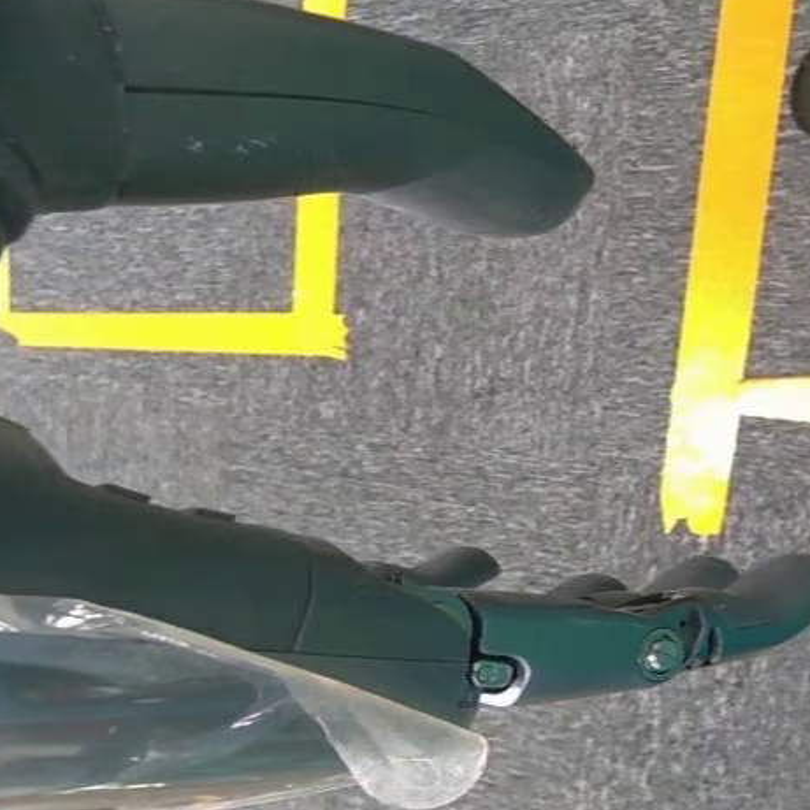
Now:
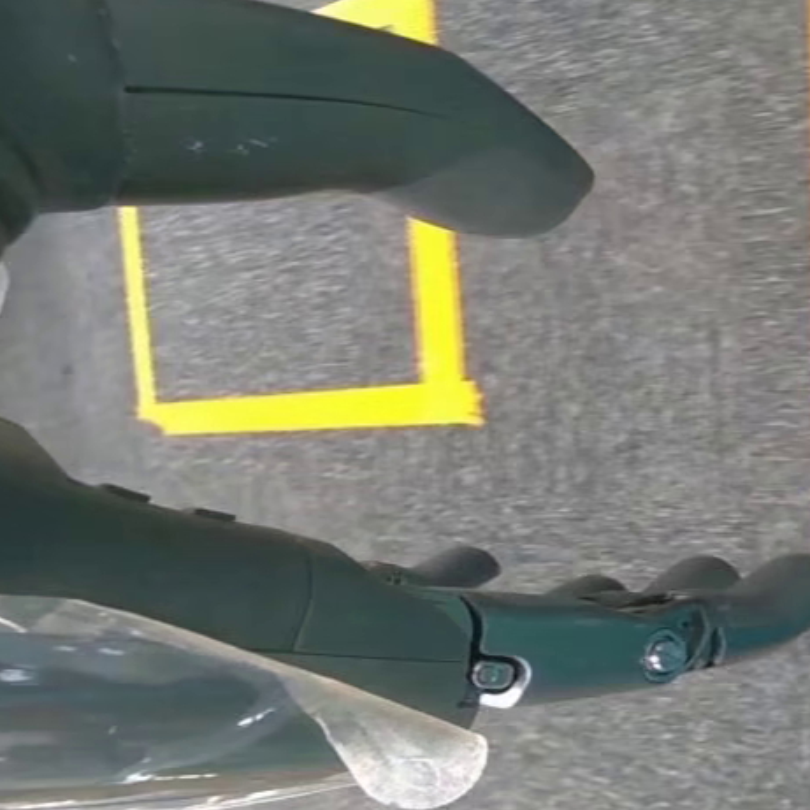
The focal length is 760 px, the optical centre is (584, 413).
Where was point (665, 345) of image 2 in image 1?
[535, 293]
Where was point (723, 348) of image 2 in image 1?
[590, 301]
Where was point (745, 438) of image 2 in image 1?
[600, 391]
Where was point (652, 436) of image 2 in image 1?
[511, 383]
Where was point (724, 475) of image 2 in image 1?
[574, 426]
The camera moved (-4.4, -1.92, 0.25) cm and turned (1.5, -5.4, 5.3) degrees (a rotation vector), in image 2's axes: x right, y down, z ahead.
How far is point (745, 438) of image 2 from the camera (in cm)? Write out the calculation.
Match in image 1: (600, 391)
Lens distortion: small
Without the rotation = (600, 391) rotated by (-1.5, 5.4, -5.3) degrees = (671, 406)
Shift in x = 671 - 745 = -74 px
Pixels from centre = 671 - 584 = 87 px
Depth = (focal length · move right - pixels from centre · move ahead) / shift = (760 · (-4.4) - 87 · 0.25) / (-74) = (-3344 - 21.75) / (-74) = -3365.75 / (-74) = 45.5 cm
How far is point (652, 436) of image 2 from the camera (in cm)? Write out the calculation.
Match in image 1: (511, 383)
Lens distortion: small
Without the rotation = (511, 383) rotated by (-1.5, 5.4, -5.3) degrees = (581, 407)
Shift in x = 581 - 652 = -71 px
Pixels from centre = 581 - 584 = -3 px
Depth = (focal length · move right - pixels from centre · move ahead) / shift = (760 · (-4.4) - (-3) · 0.25) / (-71) = (-3344 - (-0.75)) / (-71) = -3343.25 / (-71) = 47.1 cm
